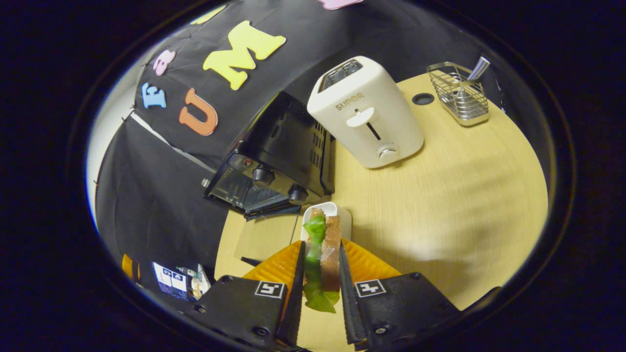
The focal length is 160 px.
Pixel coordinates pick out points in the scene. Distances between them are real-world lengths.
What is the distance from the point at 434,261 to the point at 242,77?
0.836 metres

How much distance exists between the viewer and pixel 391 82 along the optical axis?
14.1cm

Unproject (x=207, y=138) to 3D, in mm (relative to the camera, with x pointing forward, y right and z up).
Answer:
(833, -731, 316)

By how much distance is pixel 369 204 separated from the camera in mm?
247

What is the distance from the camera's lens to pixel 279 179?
236 mm

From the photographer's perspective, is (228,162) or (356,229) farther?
(356,229)

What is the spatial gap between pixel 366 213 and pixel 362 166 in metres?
0.109

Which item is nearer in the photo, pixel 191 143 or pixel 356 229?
pixel 356 229

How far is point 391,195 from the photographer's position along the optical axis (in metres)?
0.224

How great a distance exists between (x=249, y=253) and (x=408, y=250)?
1.545 feet

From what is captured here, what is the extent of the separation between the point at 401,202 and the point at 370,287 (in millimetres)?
178

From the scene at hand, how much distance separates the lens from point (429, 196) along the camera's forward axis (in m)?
0.175

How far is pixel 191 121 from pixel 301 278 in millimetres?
1126

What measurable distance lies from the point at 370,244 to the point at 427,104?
32.7 centimetres

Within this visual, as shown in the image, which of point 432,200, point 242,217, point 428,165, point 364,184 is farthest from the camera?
point 242,217

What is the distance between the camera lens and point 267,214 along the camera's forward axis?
395 millimetres

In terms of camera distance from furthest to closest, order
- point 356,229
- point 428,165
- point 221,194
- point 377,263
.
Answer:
1. point 221,194
2. point 356,229
3. point 428,165
4. point 377,263

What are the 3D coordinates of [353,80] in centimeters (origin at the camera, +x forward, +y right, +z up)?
(14.7, 4.4, 13.4)

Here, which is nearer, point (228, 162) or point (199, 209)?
point (228, 162)

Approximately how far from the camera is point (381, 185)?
0.248m

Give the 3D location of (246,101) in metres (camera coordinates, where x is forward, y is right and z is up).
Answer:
(0.589, -0.322, 0.410)

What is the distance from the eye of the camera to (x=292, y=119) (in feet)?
0.952

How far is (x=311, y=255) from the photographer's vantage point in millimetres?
116
